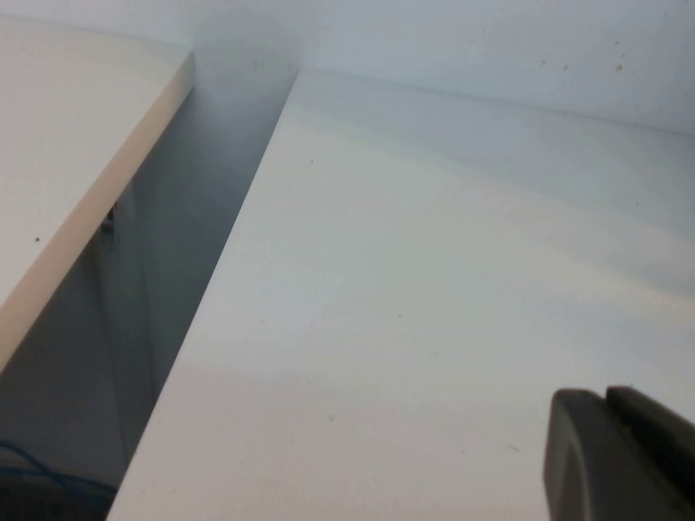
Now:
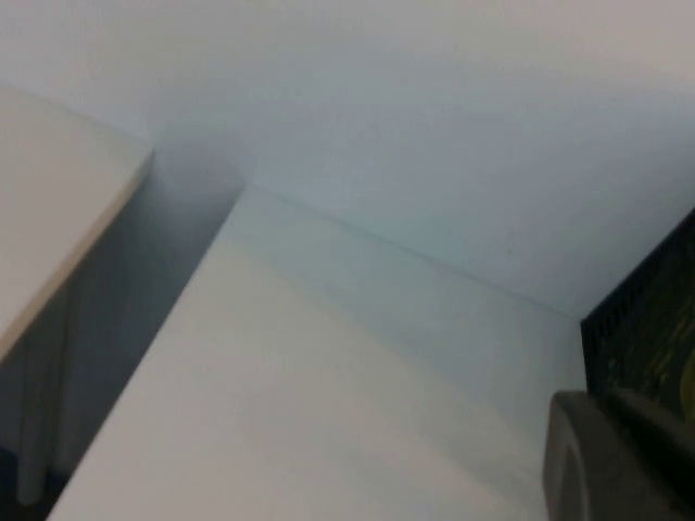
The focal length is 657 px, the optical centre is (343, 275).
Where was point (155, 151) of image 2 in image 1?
[195, 56]
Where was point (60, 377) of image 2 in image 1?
[142, 366]
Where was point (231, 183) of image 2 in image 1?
[283, 73]
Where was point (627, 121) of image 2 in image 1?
out of view
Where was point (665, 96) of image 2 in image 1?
out of view
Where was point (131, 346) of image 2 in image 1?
hidden
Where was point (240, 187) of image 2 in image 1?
[293, 74]
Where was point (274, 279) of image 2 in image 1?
[356, 138]
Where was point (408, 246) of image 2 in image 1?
[495, 97]
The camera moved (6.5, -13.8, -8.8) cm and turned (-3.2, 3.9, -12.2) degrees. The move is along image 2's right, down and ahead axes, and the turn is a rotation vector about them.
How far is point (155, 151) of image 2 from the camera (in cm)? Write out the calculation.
In image 1: (195, 56)
Lens distortion: small
Corrected for the turn = (195, 56) rotated by (3.2, -3.9, 12.2) degrees = (200, -22)
Disparity in y = -22 - 151 = -173 px
Pixels from centre = -22 - 275 = -297 px
Depth = (focal length × move down - pixels from centre × move ahead) / disparity = (657 × (-13.8) - (-297) × (-8.8)) / (-173) = (-9066.6 - 2613.6) / (-173) = -11680.2 / (-173) = 67.5 cm
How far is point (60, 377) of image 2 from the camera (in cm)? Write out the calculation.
In image 1: (142, 366)
Lens distortion: small
Corrected for the turn = (142, 366) rotated by (3.2, -3.9, 12.2) degrees = (82, 281)
Disparity in y = 281 - 377 = -96 px
Pixels from centre = 281 - 275 = 6 px
Depth = (focal length × move down - pixels from centre × move ahead) / disparity = (657 × (-13.8) - 6 × (-8.8)) / (-96) = (-9066.6 - (-52.8)) / (-96) = -9013.8 / (-96) = 93.9 cm
